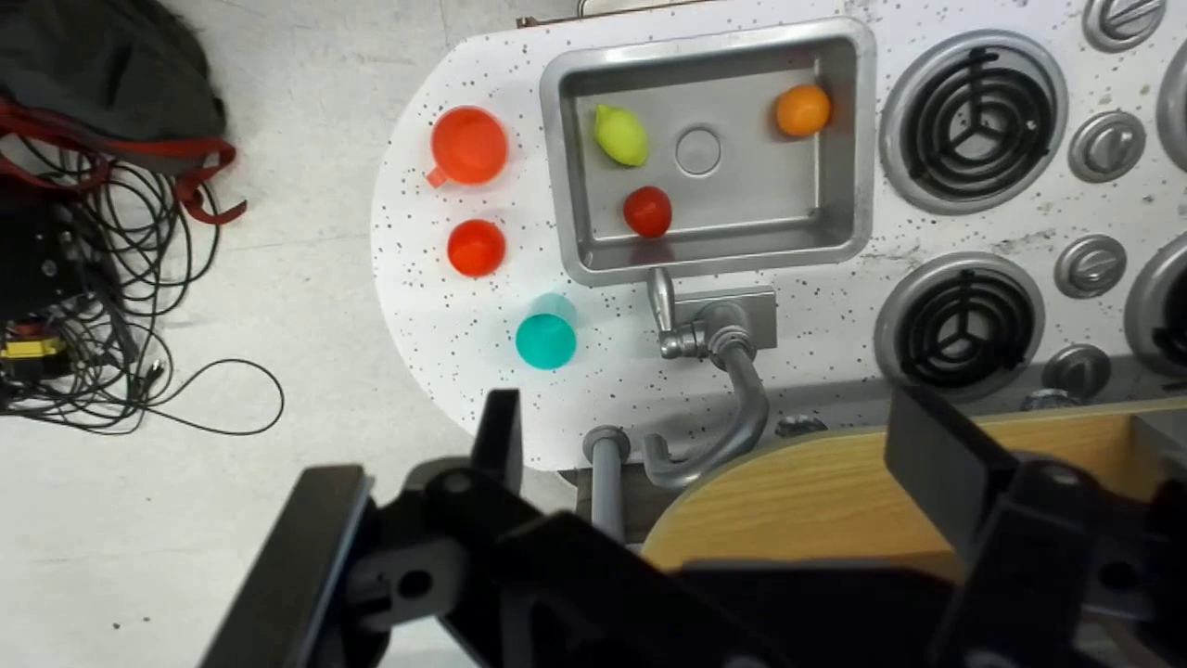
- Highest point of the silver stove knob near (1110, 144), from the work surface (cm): 2
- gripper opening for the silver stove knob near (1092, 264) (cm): 5
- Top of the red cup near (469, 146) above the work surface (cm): 5
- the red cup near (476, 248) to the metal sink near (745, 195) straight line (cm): 25
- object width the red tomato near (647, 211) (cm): 4
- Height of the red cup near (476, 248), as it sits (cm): 3
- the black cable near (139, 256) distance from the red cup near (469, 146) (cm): 95
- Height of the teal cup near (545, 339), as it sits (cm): 7
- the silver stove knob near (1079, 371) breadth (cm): 5
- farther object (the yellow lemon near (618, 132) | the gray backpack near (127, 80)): gray backpack
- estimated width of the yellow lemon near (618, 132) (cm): 4
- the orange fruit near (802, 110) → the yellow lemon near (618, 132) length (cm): 15
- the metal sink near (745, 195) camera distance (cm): 61
